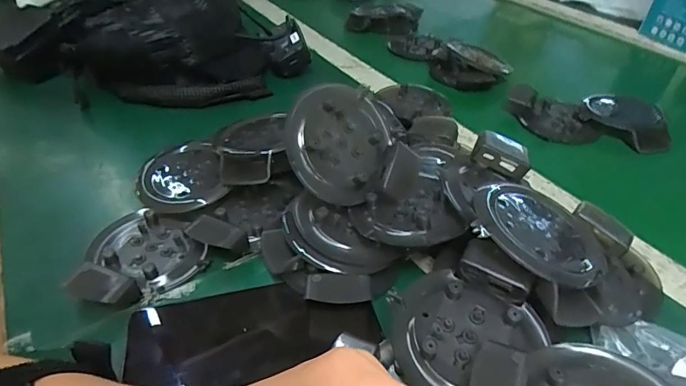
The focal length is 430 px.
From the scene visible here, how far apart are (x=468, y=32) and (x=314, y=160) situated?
1.916ft

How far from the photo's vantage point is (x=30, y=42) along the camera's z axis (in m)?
0.53

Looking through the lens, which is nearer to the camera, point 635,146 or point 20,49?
point 635,146

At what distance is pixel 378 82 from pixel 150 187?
0.30 metres

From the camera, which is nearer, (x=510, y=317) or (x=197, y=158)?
(x=510, y=317)

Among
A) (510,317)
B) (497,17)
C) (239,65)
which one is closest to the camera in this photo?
(510,317)

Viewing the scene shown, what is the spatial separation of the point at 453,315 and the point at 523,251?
56mm

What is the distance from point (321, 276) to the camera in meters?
0.28

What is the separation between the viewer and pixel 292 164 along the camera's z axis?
0.31 metres

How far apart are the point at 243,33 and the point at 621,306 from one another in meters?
0.47

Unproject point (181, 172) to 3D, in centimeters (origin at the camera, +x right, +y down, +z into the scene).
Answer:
(-14.1, -1.8, 37.2)

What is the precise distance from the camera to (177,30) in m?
0.48

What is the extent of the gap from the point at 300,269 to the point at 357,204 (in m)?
0.06

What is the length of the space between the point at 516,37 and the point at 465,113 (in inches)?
16.58

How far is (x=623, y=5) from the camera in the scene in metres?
0.71

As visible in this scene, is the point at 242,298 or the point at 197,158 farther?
the point at 197,158

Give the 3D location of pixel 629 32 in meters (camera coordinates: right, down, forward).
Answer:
(0.446, -0.251, 0.667)

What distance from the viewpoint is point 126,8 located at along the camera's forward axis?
56.2 centimetres

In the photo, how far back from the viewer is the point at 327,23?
89.2cm

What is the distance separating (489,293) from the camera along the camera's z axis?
0.865 ft

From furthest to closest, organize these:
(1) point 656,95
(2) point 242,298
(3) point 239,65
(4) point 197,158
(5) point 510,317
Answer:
(1) point 656,95
(3) point 239,65
(4) point 197,158
(2) point 242,298
(5) point 510,317

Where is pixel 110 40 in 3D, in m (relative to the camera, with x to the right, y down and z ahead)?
(-0.263, -0.173, 0.484)

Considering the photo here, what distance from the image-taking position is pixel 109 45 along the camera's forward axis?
1.610 feet
